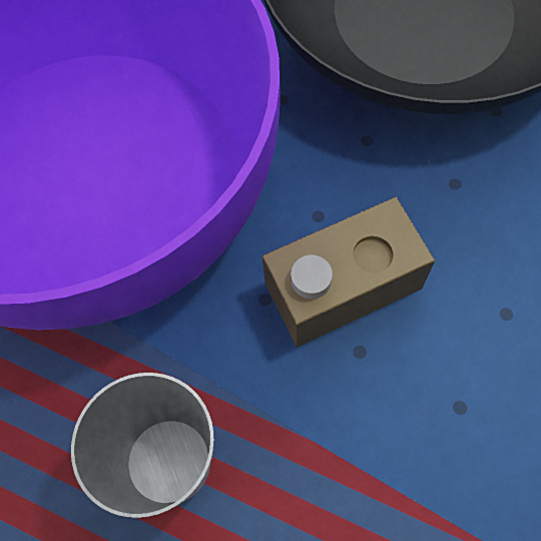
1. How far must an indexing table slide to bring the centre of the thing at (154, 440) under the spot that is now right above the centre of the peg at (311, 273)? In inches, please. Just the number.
4
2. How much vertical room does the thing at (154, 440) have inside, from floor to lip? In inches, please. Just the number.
2
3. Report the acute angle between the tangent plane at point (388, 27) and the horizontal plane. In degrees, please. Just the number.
0
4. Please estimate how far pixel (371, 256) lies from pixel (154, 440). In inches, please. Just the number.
5
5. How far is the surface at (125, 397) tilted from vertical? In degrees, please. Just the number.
8
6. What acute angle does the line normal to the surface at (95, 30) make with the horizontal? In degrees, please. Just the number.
30
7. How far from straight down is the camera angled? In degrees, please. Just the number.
22
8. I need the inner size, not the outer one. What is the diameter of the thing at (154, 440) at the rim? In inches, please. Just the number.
2
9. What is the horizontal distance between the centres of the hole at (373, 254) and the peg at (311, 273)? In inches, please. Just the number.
1
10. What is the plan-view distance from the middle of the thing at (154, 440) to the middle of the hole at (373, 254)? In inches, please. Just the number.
5
